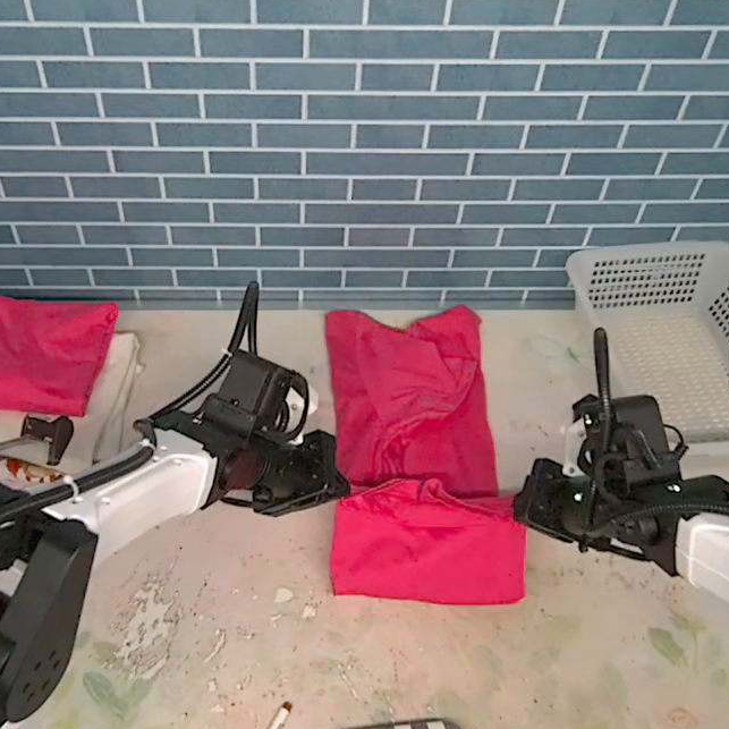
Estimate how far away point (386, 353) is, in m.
1.148
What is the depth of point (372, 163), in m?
1.079
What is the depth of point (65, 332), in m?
1.101
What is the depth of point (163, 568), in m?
0.967
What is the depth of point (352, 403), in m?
1.108
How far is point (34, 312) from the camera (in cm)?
111.4
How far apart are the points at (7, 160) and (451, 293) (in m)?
0.650
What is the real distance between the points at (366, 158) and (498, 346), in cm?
34.4
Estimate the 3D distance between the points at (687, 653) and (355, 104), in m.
0.734
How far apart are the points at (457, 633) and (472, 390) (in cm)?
33.8
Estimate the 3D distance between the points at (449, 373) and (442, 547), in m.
0.292
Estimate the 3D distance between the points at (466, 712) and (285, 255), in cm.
64.9
